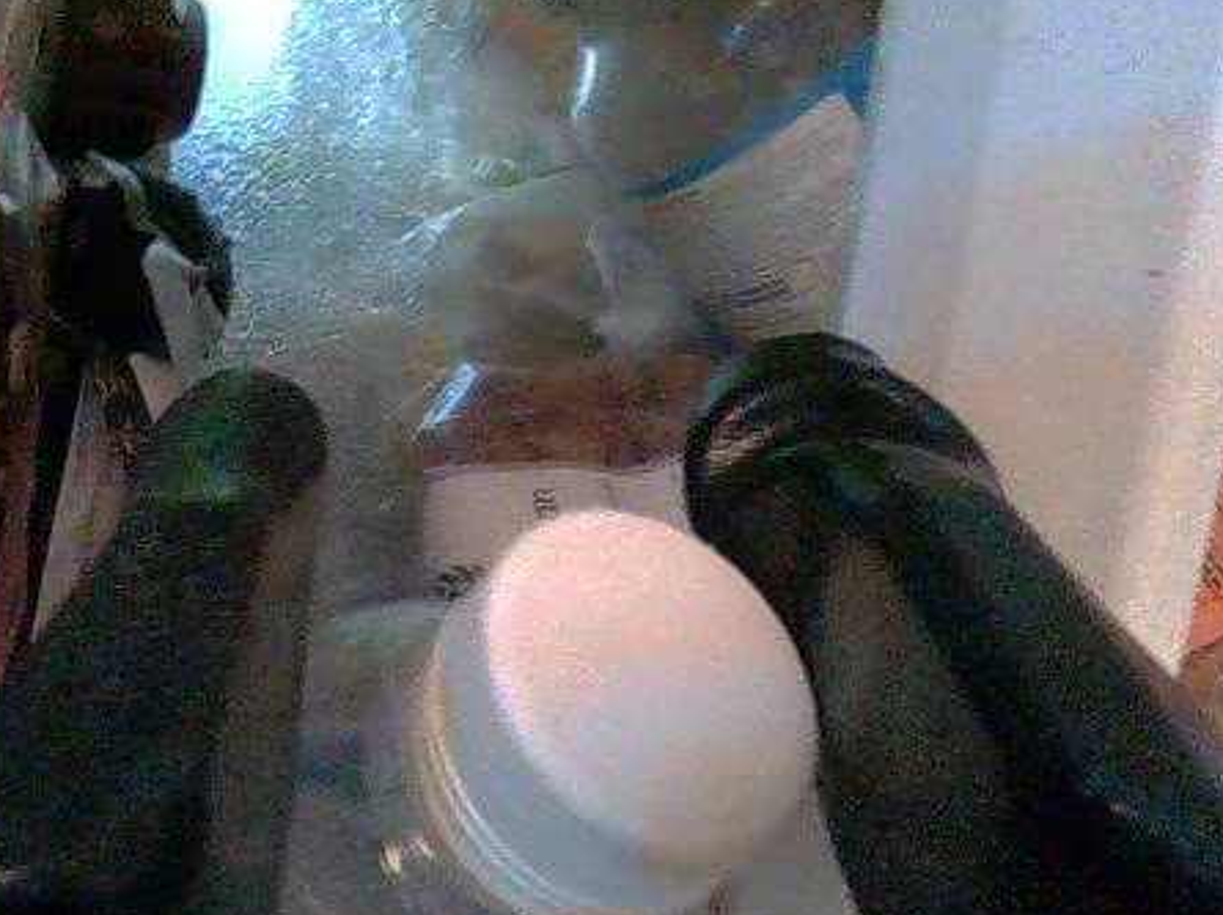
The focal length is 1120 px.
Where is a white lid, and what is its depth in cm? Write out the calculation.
Location: (614, 724)
Edges: (464, 869), (748, 585)
Size in the image = √((748 − 464)² + (869 − 585)²) = 402 px
Physical size ≈ 2.8 cm
Depth = focal length × physical size ÷ size in the image = 1120 × 2.8 ÷ 402 = 7.8 cm
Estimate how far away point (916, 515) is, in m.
0.074
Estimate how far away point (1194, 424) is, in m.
0.087
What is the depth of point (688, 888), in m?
0.073
